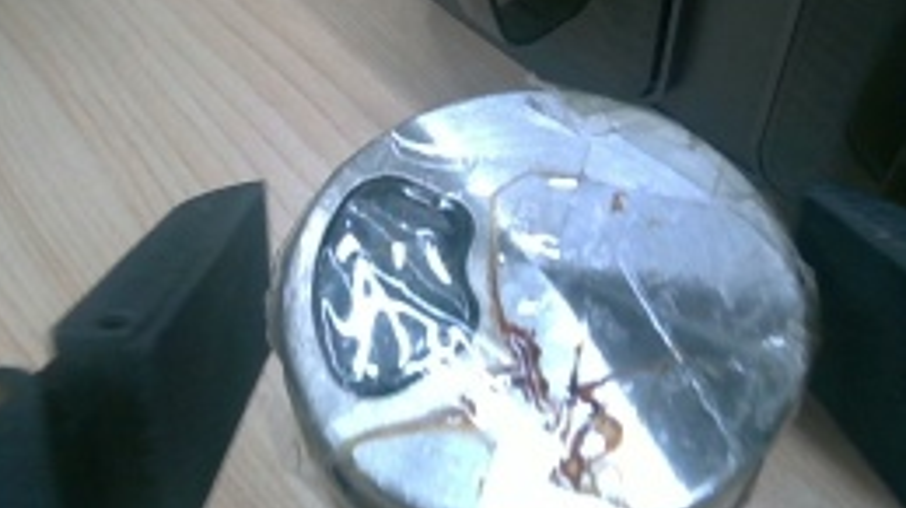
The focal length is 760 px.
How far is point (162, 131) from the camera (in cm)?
29.5
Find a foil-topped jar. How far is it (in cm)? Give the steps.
Pixel: (543, 320)
Edge pixels: (298, 223), (771, 443)
Size in pixels = √((771 − 298)² + (443 − 223)²) = 522 px
Real size ≈ 5.2 cm
Depth = focal length × real size / size in pixels = 760 × 5.2 / 522 = 7.6 cm
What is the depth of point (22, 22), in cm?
35.4
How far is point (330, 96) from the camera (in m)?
0.299
